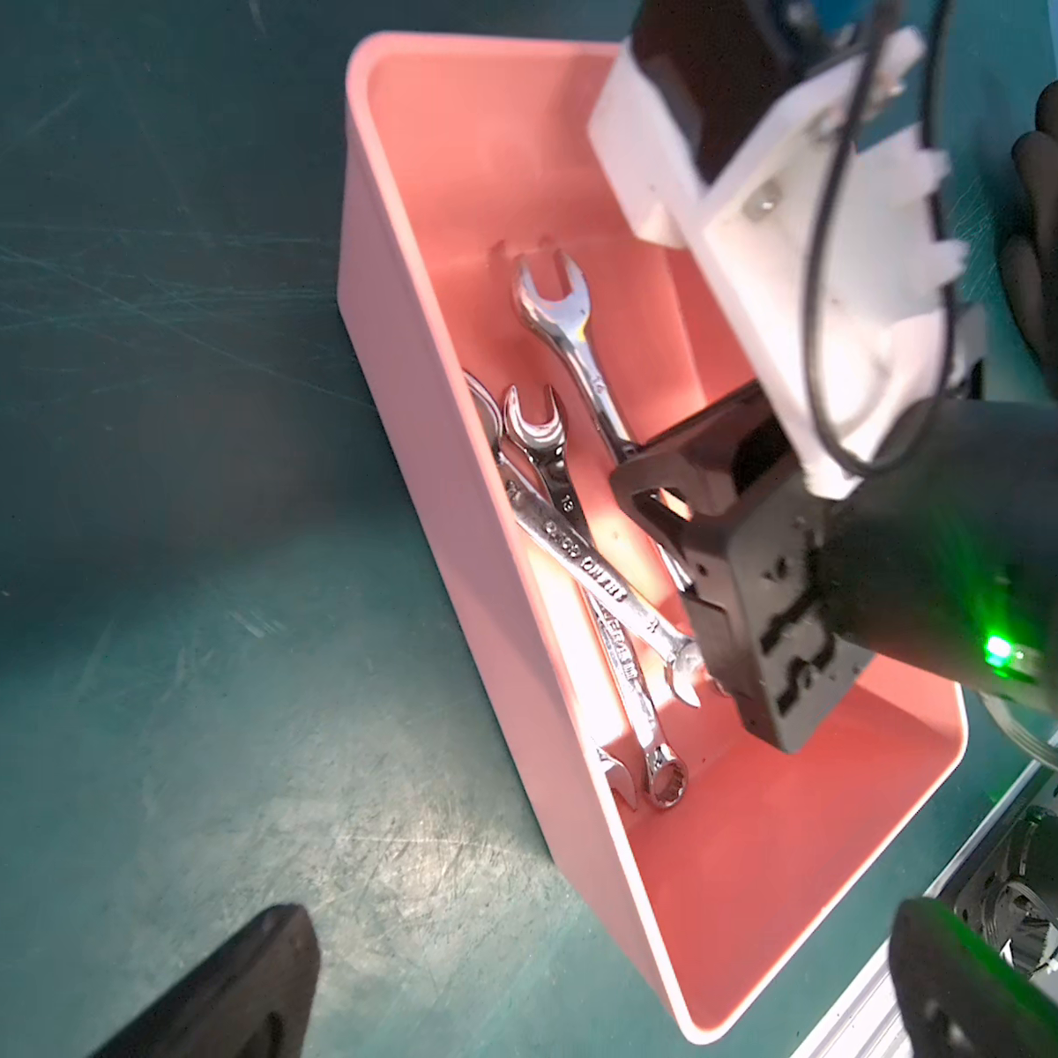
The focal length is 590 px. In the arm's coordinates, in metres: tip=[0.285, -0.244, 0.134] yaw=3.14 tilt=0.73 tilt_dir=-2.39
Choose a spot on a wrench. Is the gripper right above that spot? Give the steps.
Wrench: at (539, 438)
Spot straight below the gripper: (415, 709)
Gap right in the image ≈ 0.042 m
Gap up in the image ≈ 0.085 m
Image right, in the arm's axes = (cos(yaw), sin(yaw)) = (cos(3.14), sin(3.14)) = (-1.000, 0.002)
Image up, in the arm's axes = (-sin(yaw), cos(yaw)) = (-0.002, -1.000)
Move = gap right × image right + gap up × image up = 0.042 × (-1.000, 0.002) + 0.085 × (-0.002, -1.000) = (-0.042, -0.085) m
New position = tip + move = (0.285, -0.244) + (-0.042, -0.085) = (0.243, -0.329) m
Length of the move = √((-0.042)² + (-0.085)²) = 0.095 m
Lined up (within 0.02 m)? 0.095 ≥ 0.02, so no
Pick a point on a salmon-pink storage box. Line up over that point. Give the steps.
Salmon-pink storage box: at (709, 883)
Spot straight below the gripper: (415, 709)
Gap right in the image ≈ 0.092 m
Gap up in the image ≈ -0.064 m
Image right, in the arm's axes = (cos(yaw), sin(yaw)) = (cos(3.14), sin(3.14)) = (-1.000, 0.002)
Image up, in the arm's axes = (-sin(yaw), cos(yaw)) = (-0.002, -1.000)
Move = gap right × image right + gap up × image up = 0.092 × (-1.000, 0.002) + (-0.064) × (-0.002, -1.000) = (-0.092, 0.064) m
New position = tip + move = (0.285, -0.244) + (-0.092, 0.064) = (0.193, -0.180) m
Length of the move = √((-0.092)² + 0.064²) = 0.112 m
Lined up already (within 0.02 m)? 0.112 ≥ 0.02, so no
